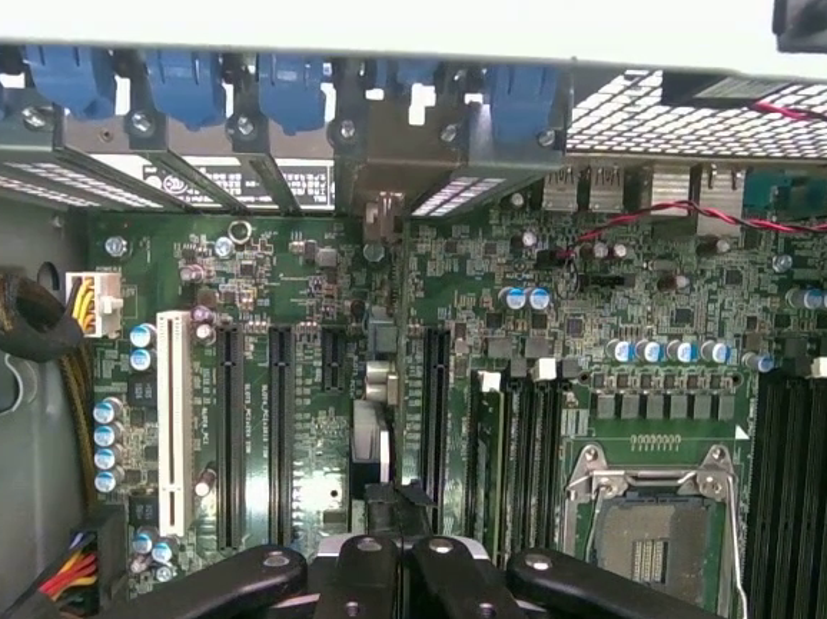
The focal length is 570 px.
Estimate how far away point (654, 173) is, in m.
0.20
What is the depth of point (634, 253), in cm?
22.9
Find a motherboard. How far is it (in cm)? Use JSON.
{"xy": [561, 376], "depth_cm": 21.4}
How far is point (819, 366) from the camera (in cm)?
21.9
